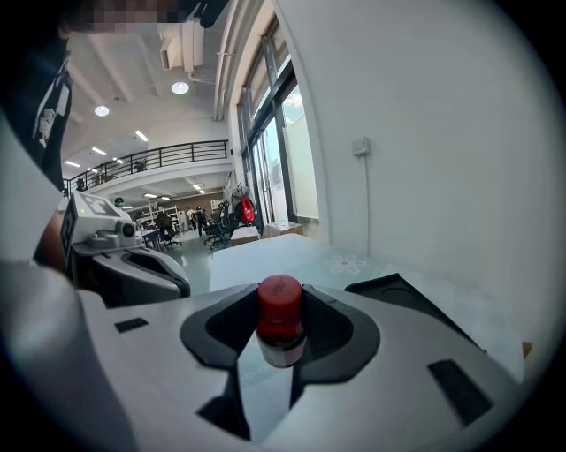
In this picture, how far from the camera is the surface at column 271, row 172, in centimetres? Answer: 240.7 centimetres
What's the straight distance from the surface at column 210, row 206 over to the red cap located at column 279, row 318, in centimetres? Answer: 602.1 centimetres
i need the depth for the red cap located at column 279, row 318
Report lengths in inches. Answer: 3.3 inches
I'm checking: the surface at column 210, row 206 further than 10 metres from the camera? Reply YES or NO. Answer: NO
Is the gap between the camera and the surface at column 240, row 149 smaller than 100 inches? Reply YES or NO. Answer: NO
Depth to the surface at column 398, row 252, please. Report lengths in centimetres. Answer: 50.3 centimetres
